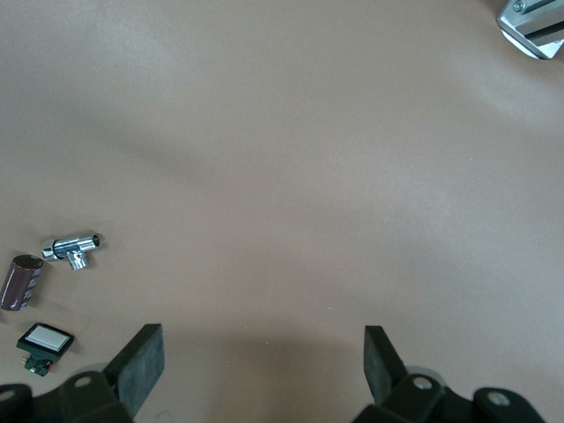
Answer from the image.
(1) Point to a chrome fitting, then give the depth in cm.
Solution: (72,250), 39.3 centimeters
